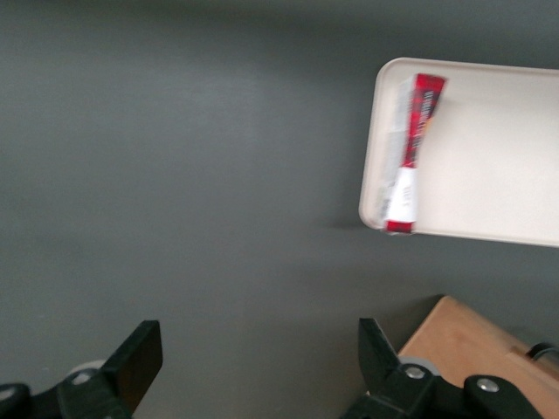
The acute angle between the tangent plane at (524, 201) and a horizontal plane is 1°.
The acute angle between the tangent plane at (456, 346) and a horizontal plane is 89°.
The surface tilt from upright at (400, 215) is 78°.
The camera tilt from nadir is 11°.
